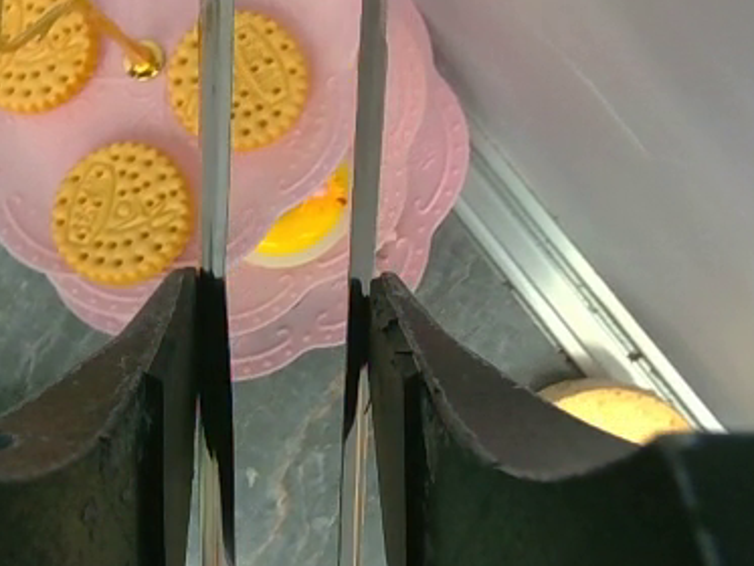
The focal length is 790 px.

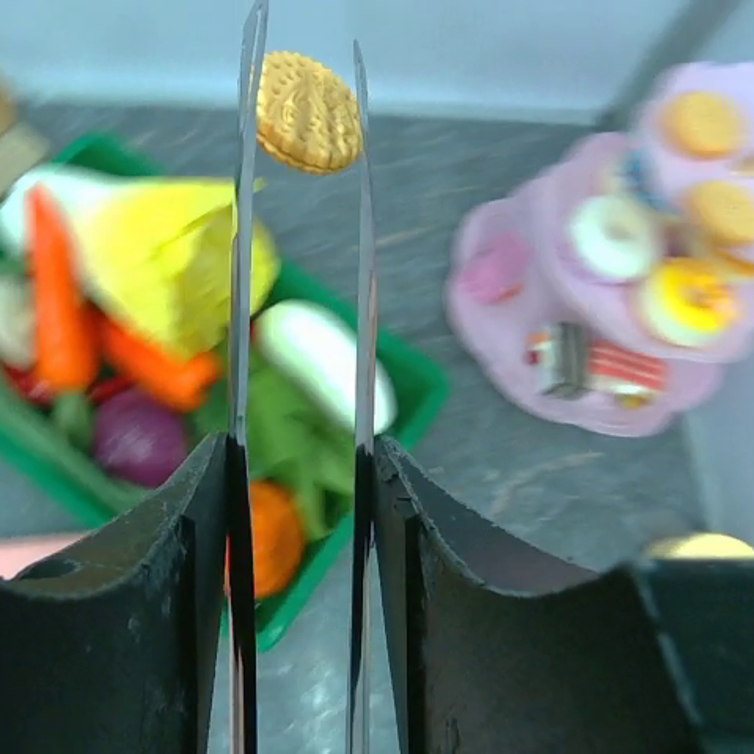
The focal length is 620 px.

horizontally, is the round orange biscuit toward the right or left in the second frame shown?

Right.

